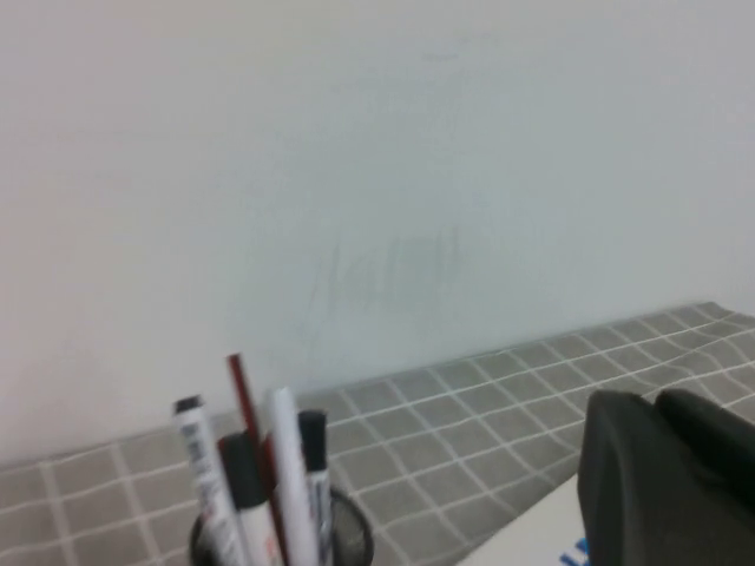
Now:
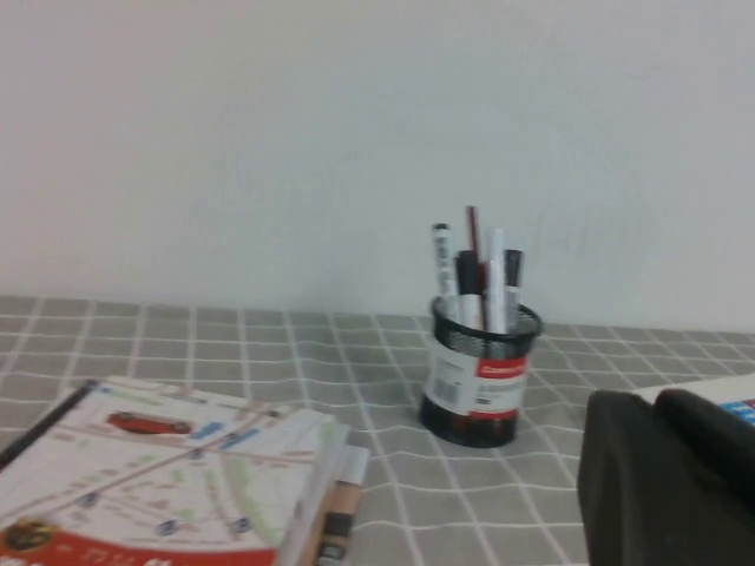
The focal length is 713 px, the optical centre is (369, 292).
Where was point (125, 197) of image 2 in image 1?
out of view
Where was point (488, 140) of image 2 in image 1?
[242, 176]
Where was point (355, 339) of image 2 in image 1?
[90, 514]
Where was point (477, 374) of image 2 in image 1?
out of view
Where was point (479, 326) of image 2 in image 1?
[275, 554]
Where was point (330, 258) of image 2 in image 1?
[27, 386]
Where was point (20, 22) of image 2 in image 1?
out of view
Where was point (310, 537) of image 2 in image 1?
out of view
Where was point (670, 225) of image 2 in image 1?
[488, 234]
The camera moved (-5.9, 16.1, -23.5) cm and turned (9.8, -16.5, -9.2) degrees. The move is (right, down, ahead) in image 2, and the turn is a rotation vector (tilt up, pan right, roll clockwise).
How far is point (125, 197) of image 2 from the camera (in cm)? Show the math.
Match in image 1: out of view, so can't triangulate
Estimated depth ≈ 69.5 cm
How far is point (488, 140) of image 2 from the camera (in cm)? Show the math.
Match in image 1: (242, 176)
Lens distortion: small
With the camera's turn undone = (242, 176) rotated by (-9.8, 16.5, 9.2) degrees = (459, 298)
Parallax in y = 298 - 140 = 158 px
Pixels from centre = 298 - 292 = 6 px
Depth = (focal length · move down - pixels from centre · move ahead) / parallax = (713 · 16.1 - 6 · (-23.5)) / 158 = (11479.3 - (-141)) / 158 = 11620.3 / 158 = 73.5 cm
